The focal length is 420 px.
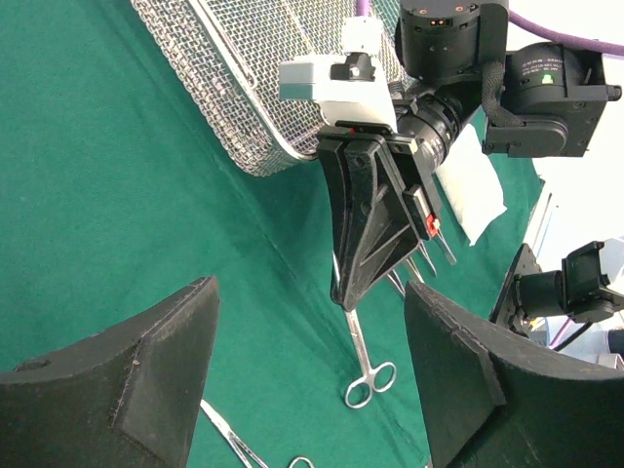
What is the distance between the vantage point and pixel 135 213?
11.30 inches

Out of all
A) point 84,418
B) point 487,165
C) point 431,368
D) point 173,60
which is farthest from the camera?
point 487,165

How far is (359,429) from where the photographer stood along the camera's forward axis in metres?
0.36

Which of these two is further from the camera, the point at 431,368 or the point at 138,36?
the point at 138,36

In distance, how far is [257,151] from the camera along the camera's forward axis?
0.31 metres

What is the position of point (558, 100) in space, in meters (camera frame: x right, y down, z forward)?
(0.167, -0.090, 0.282)

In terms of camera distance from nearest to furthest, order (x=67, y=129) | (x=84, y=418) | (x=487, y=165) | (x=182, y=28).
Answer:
(x=84, y=418)
(x=67, y=129)
(x=182, y=28)
(x=487, y=165)

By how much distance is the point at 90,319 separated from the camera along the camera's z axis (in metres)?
0.25

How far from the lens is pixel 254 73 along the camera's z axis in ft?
1.26

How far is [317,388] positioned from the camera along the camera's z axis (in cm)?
34.8

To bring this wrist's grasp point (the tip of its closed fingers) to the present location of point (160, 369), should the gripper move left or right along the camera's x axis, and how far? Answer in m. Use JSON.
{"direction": "left", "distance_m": 0.033}

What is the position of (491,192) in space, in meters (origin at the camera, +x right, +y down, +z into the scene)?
(0.239, -0.055, 0.556)

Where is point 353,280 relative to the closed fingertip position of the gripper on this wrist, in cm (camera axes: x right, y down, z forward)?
(3.1, 1.5, 15.8)

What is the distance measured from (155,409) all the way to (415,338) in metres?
0.08

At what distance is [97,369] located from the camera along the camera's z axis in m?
0.07

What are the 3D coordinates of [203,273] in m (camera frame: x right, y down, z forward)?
(-0.079, 0.029, 0.308)

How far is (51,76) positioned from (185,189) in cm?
11.0

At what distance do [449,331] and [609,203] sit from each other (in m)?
0.87

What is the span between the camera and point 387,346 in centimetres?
41.3

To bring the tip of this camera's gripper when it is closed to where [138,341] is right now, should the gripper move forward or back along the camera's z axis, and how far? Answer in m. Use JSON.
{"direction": "back", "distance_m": 0.062}

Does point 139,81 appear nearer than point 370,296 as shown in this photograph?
Yes

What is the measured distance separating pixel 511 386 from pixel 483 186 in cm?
52.4

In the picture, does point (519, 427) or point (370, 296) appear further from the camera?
point (370, 296)

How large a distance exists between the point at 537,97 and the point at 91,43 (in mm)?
313

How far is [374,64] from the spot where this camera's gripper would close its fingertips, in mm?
163

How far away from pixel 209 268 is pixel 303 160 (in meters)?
0.11

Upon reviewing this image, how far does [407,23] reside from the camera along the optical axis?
0.28 m
